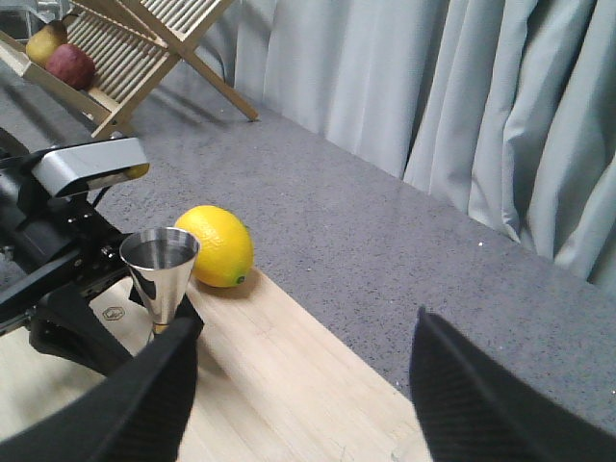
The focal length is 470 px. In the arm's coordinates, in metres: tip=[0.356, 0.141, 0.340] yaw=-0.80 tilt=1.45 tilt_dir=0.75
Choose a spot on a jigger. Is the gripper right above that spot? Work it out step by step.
Jigger: pixel (159, 255)
Where the gripper would land: below the image
Error right in the image: about -0.087 m
Error up in the image: about 0.173 m
Image right, in the arm's axes = (cos(yaw), sin(yaw)) = (cos(-0.80), sin(-0.80)) = (0.697, -0.717)
Image up, in the arm's axes = (-sin(yaw), cos(yaw)) = (0.717, 0.697)
Move = error right * image right + error up * image up = -0.087 * (0.697, -0.717) + 0.173 * (0.717, 0.697) = (0.063, 0.183) m
Target = tip + move = (0.356, 0.141) + (0.063, 0.183) = (0.419, 0.324) m
Distance to move = sqrt(0.063^2 + 0.183^2) = 0.194 m
Lined up (within 0.02 m)? 0.194 >= 0.02, so no
